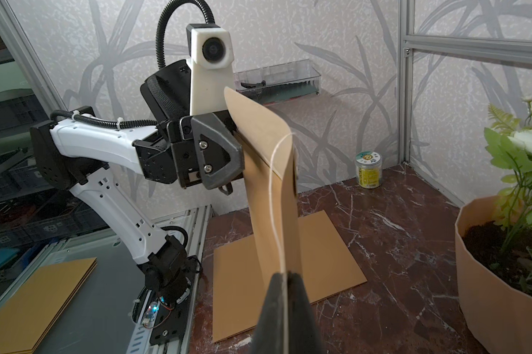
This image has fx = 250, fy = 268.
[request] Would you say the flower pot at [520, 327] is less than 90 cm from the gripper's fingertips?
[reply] yes
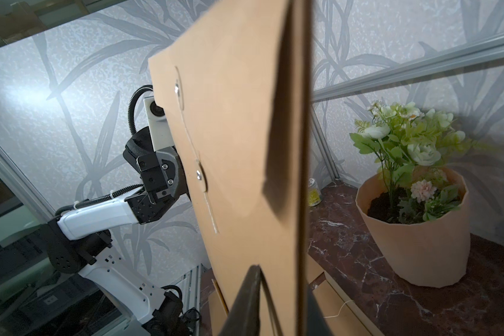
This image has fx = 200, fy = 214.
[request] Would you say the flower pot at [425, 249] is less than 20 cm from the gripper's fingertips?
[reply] no
